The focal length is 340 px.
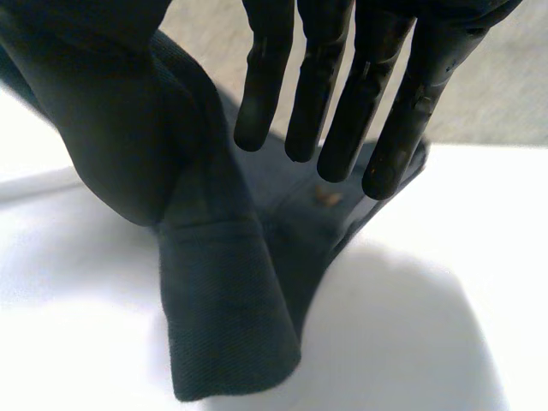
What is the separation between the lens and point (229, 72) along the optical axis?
704 mm

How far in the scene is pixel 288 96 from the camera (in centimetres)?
67.9

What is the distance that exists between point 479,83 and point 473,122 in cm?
6.4

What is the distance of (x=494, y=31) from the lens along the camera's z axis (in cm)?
53.6

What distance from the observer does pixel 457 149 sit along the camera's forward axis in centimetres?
55.9

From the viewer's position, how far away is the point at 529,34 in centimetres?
52.3

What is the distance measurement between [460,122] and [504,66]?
0.10m

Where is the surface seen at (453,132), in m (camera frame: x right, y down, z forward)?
(0.325, -0.126, 0.597)

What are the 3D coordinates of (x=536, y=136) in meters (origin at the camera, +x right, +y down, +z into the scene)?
(0.444, -0.111, 0.558)

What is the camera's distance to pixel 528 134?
1.840 feet

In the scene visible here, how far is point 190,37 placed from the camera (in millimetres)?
710

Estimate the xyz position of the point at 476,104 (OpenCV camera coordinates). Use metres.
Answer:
(0.353, -0.169, 0.574)

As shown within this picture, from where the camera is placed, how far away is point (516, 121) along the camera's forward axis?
562 mm

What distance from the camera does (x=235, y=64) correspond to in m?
0.69
